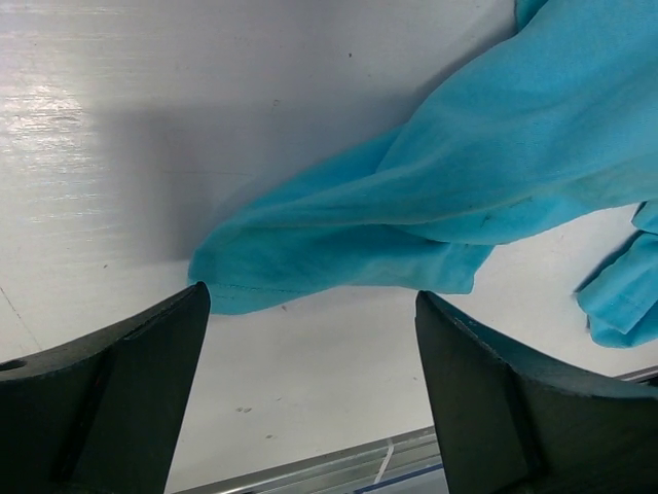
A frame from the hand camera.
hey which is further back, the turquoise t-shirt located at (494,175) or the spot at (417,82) Comparing the spot at (417,82) and the turquoise t-shirt located at (494,175), the more distant object is the spot at (417,82).
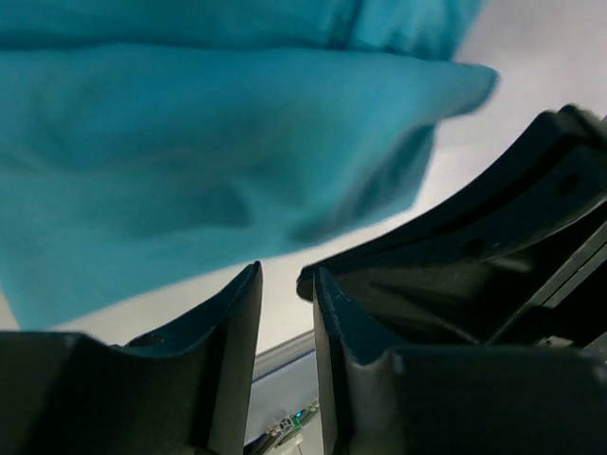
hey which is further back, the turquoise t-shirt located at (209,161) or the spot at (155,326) Comparing the spot at (155,326) and the turquoise t-shirt located at (209,161), the more distant object is the spot at (155,326).
